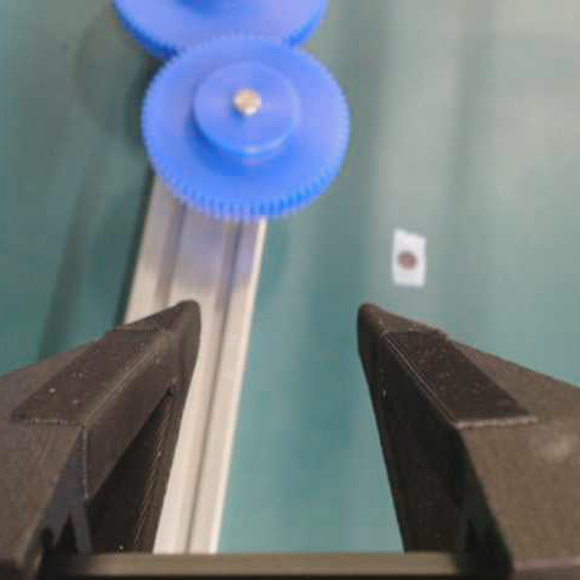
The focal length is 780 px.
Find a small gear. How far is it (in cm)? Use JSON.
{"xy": [166, 25], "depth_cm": 43.6}
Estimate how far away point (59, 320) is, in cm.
41.9
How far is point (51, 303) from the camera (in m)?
0.423
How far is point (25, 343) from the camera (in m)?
0.413
